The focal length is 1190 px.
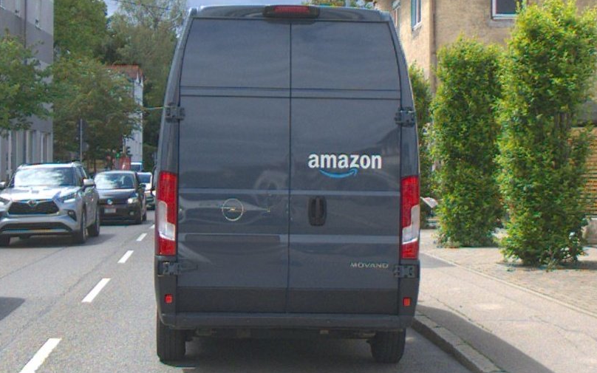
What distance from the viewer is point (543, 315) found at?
12.1 m

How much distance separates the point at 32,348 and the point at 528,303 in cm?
565

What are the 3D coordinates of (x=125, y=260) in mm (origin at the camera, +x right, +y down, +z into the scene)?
(-3058, 1241, 20964)

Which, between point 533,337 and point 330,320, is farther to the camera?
point 533,337

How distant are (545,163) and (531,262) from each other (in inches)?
59.0

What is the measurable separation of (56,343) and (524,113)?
9030 mm

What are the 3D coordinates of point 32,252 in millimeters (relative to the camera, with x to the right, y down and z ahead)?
(-5379, 1277, 23925)

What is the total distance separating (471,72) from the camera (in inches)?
864

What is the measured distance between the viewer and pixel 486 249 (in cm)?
2150

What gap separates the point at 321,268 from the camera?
8.75 m

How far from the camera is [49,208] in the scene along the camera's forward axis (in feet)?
82.7

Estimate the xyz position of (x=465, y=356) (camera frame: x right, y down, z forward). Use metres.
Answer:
(1.38, 1.35, 10.00)

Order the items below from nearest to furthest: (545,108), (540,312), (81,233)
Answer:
(540,312), (545,108), (81,233)

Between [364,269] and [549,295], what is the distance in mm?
5642

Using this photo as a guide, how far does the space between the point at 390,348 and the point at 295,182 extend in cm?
162

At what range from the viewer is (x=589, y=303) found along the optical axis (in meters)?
12.8

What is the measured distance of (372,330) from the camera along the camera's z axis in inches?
341

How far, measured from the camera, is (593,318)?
11747 mm

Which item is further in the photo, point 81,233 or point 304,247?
point 81,233

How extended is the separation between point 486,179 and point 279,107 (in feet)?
45.1

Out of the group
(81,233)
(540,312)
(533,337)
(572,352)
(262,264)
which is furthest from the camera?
(81,233)

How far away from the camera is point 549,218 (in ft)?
57.4

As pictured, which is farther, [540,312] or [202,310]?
[540,312]
